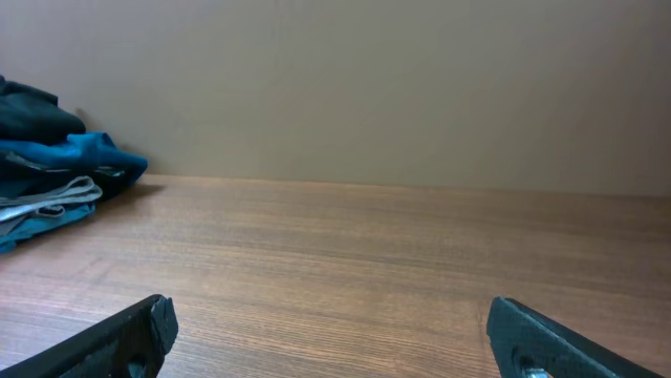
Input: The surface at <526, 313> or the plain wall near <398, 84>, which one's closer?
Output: the surface at <526, 313>
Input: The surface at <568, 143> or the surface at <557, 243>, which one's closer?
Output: the surface at <557, 243>
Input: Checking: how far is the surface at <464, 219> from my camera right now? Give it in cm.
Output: 49.7 centimeters
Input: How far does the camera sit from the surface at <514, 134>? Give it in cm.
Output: 54.1 centimeters
